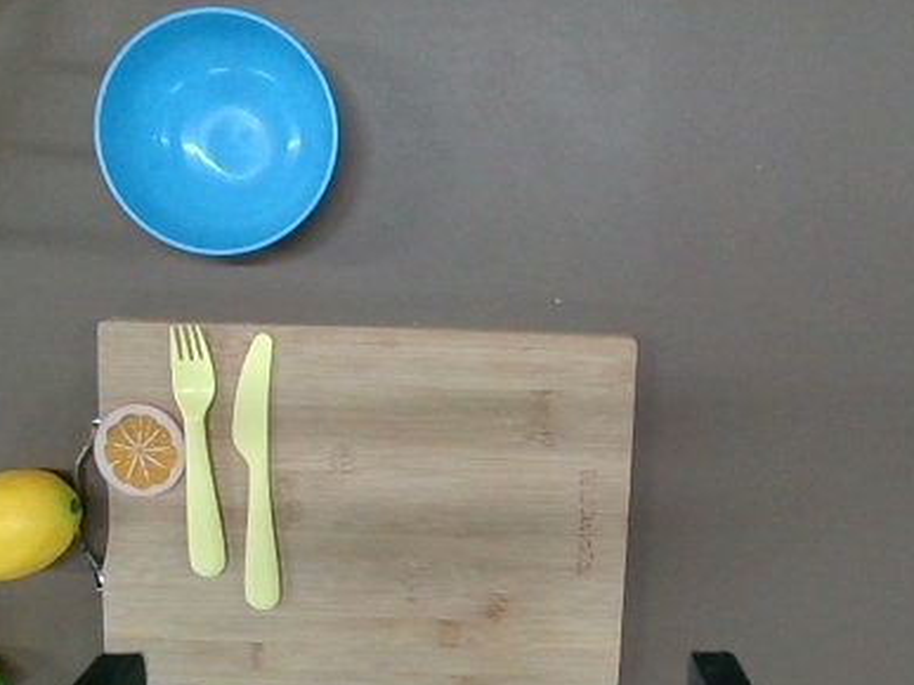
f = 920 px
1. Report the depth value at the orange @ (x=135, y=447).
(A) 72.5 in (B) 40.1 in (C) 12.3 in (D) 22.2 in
D
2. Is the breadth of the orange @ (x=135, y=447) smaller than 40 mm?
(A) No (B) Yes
A
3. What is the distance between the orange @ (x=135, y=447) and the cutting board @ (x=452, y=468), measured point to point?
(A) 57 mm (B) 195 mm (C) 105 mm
B
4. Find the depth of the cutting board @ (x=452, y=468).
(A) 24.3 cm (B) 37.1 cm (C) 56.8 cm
C
